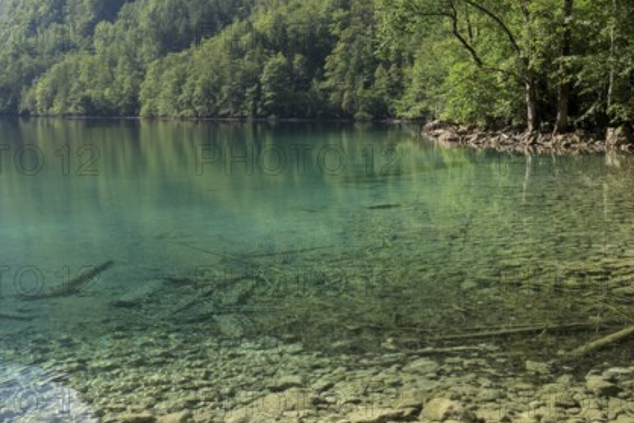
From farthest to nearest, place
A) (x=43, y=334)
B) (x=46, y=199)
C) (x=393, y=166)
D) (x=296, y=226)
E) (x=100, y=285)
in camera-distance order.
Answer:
(x=393, y=166)
(x=46, y=199)
(x=296, y=226)
(x=100, y=285)
(x=43, y=334)

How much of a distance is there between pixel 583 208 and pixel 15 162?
32.8 metres

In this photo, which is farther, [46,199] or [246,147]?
[246,147]

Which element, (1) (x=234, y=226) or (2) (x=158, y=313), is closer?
(2) (x=158, y=313)

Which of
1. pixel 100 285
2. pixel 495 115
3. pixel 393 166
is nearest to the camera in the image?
pixel 100 285

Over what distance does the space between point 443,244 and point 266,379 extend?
708cm

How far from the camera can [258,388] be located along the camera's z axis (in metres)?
7.19

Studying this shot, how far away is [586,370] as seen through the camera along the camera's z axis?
711 centimetres

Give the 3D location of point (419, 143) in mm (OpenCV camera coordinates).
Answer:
(7081, -4716, 46216)

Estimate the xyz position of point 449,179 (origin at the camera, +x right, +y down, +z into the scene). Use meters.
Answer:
(4.94, -1.18, 24.85)

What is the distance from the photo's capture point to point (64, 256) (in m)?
14.4

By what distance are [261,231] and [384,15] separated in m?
25.7

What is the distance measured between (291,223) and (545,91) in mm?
26968

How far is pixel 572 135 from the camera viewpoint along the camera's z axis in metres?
34.7

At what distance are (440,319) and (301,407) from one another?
3.00 metres

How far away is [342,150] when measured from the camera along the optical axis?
4267 centimetres

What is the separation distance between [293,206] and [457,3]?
76.4 ft

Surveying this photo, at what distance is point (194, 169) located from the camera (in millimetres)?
33874

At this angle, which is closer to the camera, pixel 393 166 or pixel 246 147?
pixel 393 166

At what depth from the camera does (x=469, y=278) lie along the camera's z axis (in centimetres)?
1096

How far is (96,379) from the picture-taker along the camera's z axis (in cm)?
763

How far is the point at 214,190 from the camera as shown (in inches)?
983

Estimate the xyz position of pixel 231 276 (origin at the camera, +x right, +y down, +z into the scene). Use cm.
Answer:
(-151, 116, 1204)
